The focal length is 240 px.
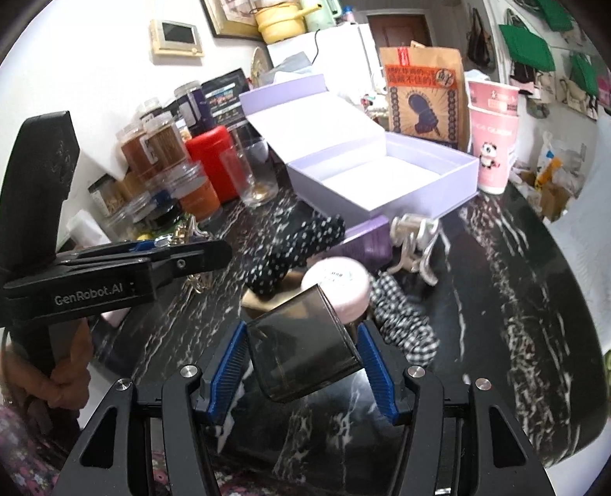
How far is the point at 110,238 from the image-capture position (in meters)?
0.367

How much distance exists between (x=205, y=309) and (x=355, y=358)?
22.6 cm

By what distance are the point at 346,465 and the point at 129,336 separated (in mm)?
314

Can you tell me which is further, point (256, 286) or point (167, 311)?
point (167, 311)

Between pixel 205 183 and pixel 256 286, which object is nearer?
pixel 256 286

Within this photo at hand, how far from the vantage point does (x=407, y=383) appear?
69mm

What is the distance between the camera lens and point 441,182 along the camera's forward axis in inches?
9.91

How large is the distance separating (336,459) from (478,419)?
124 mm

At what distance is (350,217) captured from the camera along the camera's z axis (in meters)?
0.269

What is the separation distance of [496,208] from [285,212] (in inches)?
13.14

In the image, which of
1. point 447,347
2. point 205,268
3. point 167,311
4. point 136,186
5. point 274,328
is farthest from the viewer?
point 136,186

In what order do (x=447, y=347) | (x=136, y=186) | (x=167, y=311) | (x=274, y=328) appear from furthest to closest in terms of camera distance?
(x=136, y=186) → (x=167, y=311) → (x=447, y=347) → (x=274, y=328)

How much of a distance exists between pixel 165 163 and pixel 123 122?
16.3 centimetres

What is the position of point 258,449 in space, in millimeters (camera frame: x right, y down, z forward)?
(-36, 153, 132)

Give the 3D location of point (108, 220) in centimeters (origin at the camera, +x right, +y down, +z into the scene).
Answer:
(-38.9, -6.0, 35.7)

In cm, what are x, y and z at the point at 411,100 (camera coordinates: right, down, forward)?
(20.0, -28.3, 36.0)

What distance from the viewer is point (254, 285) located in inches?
7.55

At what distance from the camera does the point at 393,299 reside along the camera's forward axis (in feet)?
0.613

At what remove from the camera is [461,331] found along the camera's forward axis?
0.541 ft

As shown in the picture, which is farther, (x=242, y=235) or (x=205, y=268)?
(x=242, y=235)

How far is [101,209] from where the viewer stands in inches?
13.62

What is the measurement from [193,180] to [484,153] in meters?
0.481

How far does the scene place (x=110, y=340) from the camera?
257mm
